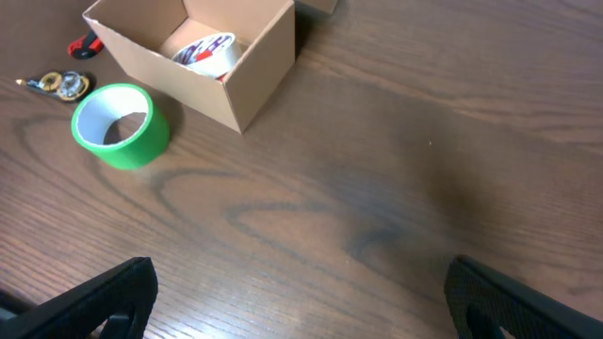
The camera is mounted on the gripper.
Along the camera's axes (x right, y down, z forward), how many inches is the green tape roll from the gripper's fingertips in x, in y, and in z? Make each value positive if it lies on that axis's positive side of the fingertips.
(-8.6, -4.6, 10.7)
